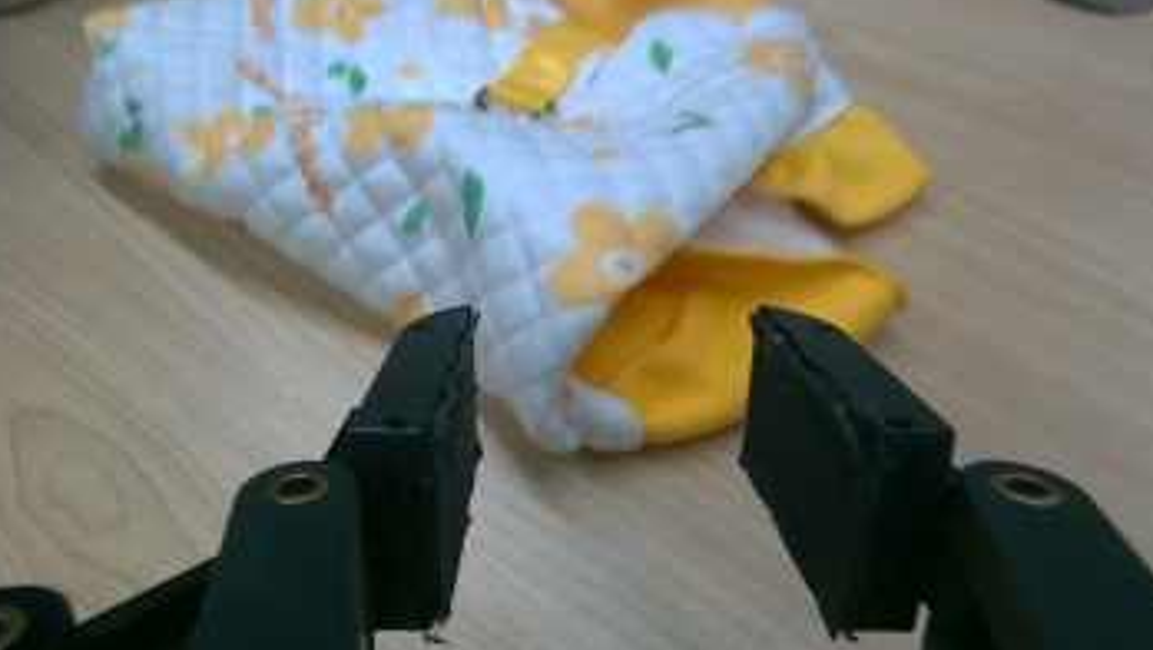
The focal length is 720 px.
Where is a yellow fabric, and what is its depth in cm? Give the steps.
Position in the image: (853, 170)
Edge pixels: (816, 136), (867, 221)
Size in the image = sqrt((867 - 816)^2 + (221 - 136)^2) = 99 px
Real size: about 2.9 cm
Depth = focal length * real size / size in the image = 720 * 2.9 / 99 = 21.1 cm
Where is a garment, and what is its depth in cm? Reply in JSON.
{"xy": [561, 240], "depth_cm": 14.7}
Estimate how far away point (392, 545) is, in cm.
7.3
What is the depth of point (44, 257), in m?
0.207
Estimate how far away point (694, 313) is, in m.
0.179
